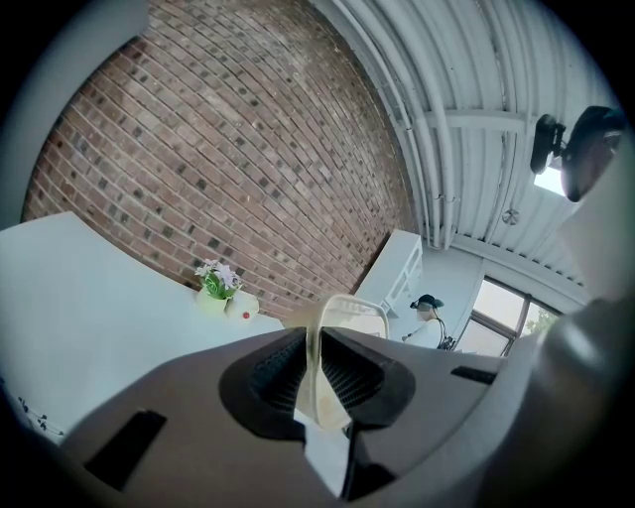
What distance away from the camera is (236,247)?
0.651 meters

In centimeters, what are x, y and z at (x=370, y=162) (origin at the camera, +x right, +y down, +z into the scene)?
(40.9, -68.6, 98.0)

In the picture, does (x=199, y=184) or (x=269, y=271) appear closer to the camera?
(x=199, y=184)

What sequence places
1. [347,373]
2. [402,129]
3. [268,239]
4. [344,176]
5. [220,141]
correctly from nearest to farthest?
[347,373]
[220,141]
[268,239]
[344,176]
[402,129]

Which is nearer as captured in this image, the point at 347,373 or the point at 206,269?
the point at 347,373

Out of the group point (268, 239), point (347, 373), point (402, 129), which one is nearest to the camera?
point (347, 373)

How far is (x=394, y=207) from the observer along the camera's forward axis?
137.0 cm

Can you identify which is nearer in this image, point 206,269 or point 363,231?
point 206,269

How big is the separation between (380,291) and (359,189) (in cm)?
81.0

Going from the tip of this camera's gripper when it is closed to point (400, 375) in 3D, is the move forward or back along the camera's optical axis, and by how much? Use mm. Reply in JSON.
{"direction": "back", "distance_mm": 63}

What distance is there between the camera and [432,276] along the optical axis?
194.8 cm

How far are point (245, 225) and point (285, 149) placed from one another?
0.412m

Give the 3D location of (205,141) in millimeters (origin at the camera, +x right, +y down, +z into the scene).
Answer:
(-431, -443, 426)

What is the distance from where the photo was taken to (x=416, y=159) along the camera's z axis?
1.122m

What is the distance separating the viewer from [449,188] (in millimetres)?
1114

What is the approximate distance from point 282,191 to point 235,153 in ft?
0.900

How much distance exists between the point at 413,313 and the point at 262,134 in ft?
7.532

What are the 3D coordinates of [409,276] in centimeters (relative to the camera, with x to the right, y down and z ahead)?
(89.9, 21.6, 129.8)

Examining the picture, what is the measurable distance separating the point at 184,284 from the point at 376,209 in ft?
4.545

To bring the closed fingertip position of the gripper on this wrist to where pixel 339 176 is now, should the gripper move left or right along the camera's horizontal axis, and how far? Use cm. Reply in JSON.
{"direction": "right", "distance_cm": 14.1}

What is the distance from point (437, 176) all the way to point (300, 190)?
1441 mm

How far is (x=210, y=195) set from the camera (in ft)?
1.695

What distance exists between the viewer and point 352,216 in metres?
1.041

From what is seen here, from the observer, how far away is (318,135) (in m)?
0.691

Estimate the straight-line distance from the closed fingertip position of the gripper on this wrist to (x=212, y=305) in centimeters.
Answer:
58.9

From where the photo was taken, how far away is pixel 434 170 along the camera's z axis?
108.6 centimetres

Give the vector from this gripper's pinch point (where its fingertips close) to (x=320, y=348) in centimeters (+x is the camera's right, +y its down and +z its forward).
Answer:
(-0.4, 2.0, -0.5)
